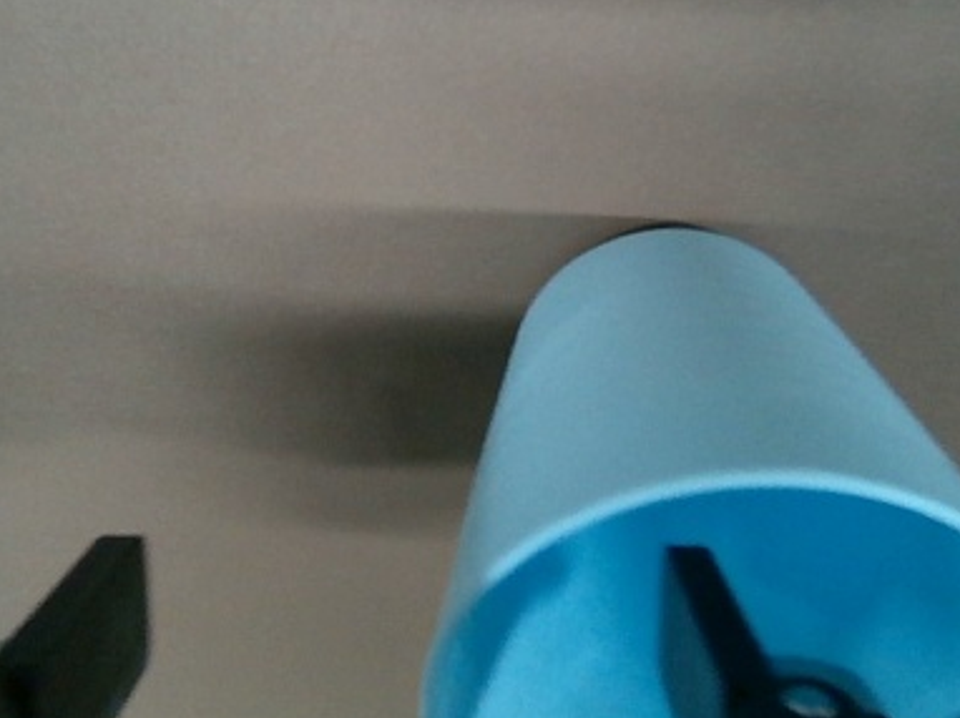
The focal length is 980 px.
Locate the cup and estimate the distance from the camera (centimetres). <709, 375>, 12.5 cm
